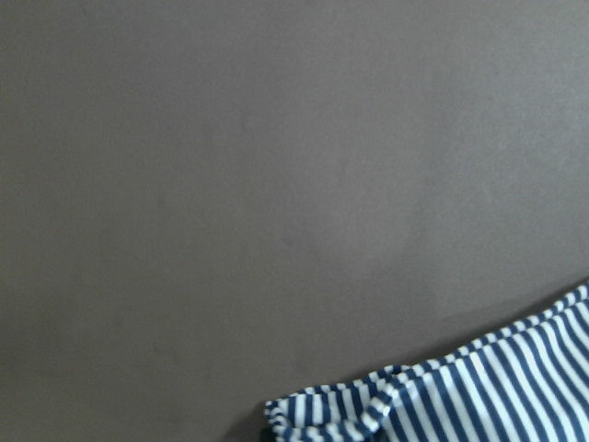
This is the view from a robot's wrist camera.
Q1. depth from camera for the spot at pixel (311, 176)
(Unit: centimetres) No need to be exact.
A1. about 16 centimetres

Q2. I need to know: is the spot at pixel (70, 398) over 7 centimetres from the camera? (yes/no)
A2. yes

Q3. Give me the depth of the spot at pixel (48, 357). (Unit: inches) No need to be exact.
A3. about 6 inches

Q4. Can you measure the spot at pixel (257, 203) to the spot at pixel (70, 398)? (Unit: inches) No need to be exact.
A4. about 4 inches

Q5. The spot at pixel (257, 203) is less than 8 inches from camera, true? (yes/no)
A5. yes

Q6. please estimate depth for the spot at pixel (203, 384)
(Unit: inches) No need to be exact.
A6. about 6 inches

